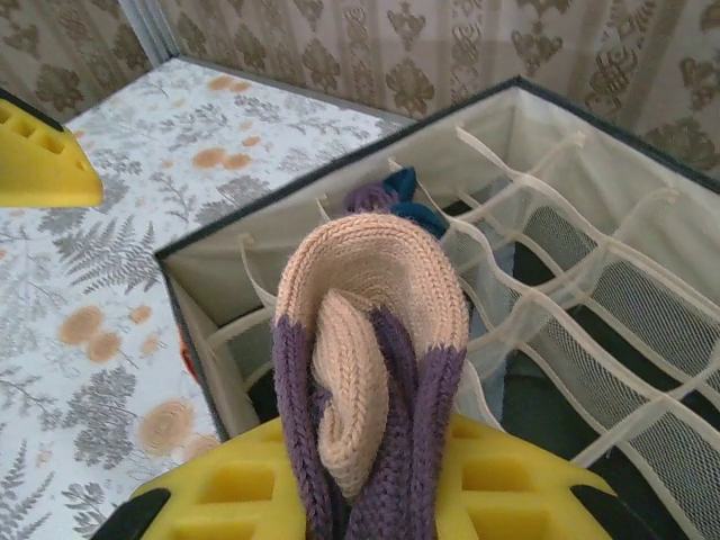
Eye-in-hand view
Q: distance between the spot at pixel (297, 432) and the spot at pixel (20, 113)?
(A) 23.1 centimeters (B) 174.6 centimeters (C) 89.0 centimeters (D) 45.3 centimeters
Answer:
(A) 23.1 centimeters
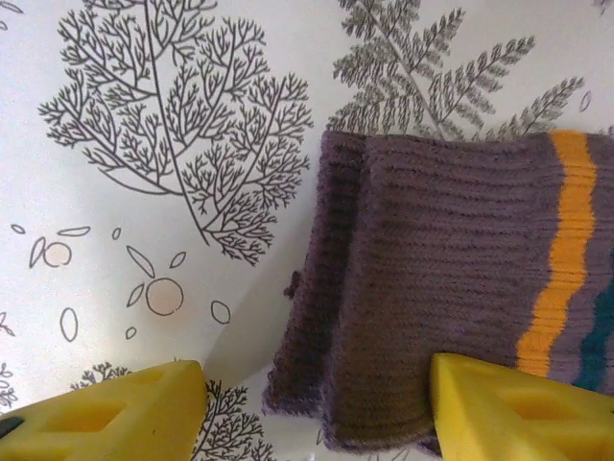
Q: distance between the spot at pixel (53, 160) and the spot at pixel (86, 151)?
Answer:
0.8 centimeters
